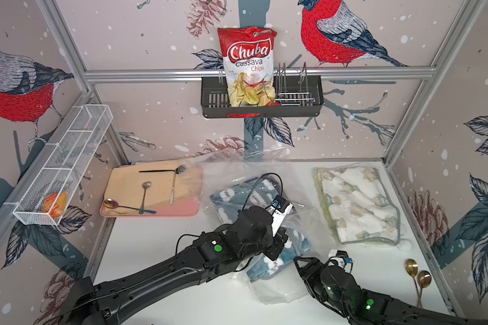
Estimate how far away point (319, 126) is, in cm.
118.4
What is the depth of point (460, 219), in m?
0.871
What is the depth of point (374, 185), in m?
1.062
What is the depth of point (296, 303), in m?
0.840
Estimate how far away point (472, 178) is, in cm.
82.2
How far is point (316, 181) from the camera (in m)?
1.127
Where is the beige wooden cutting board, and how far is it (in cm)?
(171, 179), 117.0 cm
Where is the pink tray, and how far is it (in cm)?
(187, 205), 108.2 cm
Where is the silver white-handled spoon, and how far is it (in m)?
(171, 201), 1.086 m
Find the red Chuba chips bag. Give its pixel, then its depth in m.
(249, 61), 0.829 m
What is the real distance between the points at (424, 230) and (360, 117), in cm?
50.4
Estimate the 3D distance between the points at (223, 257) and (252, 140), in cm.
77.6
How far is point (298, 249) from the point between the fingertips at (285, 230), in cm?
16.1
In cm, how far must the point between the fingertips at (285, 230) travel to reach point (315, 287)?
16.8
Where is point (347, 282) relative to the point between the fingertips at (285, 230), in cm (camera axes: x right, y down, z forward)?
11.7, 9.2, -13.1
